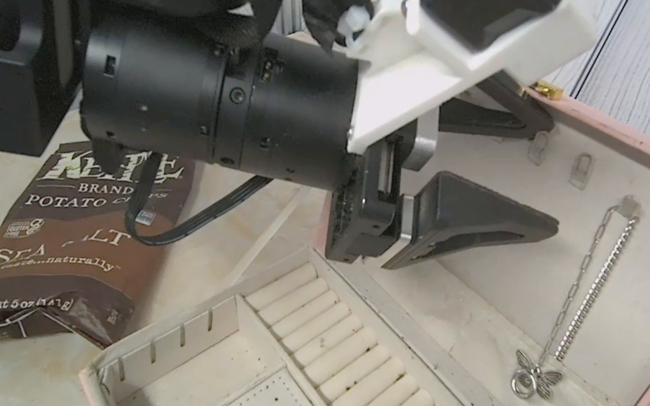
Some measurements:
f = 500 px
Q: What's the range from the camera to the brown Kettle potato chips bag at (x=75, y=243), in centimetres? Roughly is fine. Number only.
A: 44
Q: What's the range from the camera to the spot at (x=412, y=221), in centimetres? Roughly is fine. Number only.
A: 20
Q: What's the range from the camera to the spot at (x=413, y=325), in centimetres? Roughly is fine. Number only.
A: 34
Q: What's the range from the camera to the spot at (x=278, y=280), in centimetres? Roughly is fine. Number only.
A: 39
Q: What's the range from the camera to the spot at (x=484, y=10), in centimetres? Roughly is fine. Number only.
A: 13
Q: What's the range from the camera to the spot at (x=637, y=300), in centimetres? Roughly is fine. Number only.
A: 22
